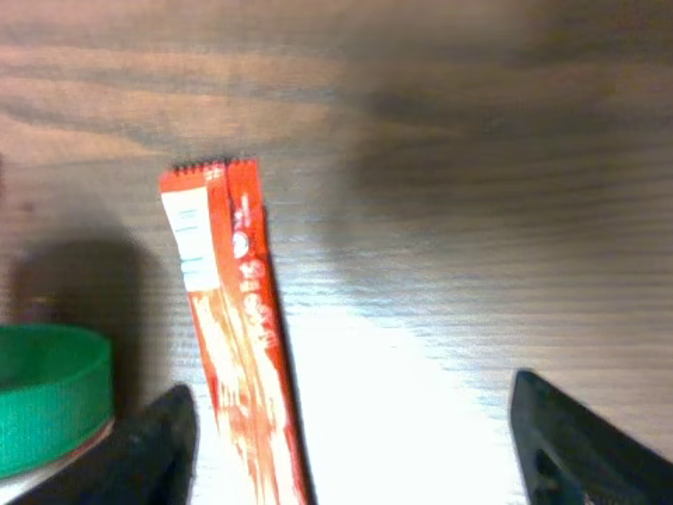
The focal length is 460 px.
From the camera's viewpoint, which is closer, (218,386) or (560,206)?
(560,206)

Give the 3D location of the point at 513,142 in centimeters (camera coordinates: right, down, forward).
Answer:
(5.6, -3.5, 14.2)

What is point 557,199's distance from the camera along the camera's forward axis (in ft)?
0.466

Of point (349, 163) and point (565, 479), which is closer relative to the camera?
point (565, 479)

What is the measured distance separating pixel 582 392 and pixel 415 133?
101mm

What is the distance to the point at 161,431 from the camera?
7.9 cm

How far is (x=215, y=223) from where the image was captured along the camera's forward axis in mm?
154

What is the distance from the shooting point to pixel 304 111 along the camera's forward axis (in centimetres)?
15.2

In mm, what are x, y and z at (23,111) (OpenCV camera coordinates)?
(-116, -52, 169)

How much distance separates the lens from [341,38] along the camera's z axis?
148 millimetres

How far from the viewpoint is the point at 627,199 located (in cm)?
13.9

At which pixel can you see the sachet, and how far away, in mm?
[236, 337], 157 mm

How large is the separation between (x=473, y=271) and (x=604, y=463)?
0.091 meters

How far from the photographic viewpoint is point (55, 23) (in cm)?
16.3

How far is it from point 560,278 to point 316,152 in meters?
0.089

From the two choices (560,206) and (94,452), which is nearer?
(94,452)

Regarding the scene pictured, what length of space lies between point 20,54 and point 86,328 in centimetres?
10.4

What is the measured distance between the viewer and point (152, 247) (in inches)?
6.55
